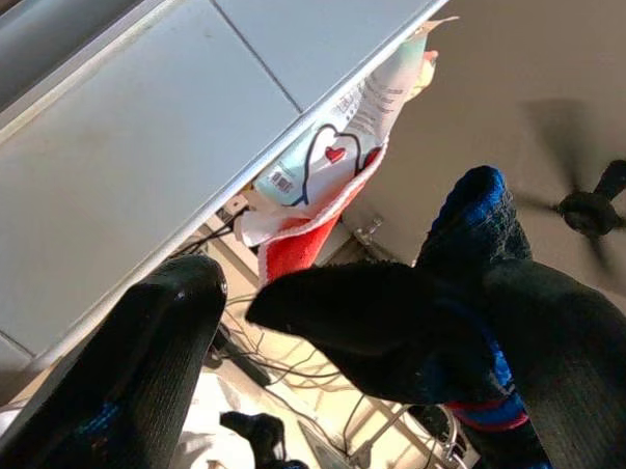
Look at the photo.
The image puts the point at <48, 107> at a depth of 26.2cm.
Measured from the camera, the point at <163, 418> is 7.0cm away.
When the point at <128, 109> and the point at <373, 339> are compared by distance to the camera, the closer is the point at <373, 339>.
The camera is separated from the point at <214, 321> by 9.6cm.
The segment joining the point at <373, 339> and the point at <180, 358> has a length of 4.5cm.
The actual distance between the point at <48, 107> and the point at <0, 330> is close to 15.0cm.
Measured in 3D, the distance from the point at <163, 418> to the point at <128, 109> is 26.2cm.
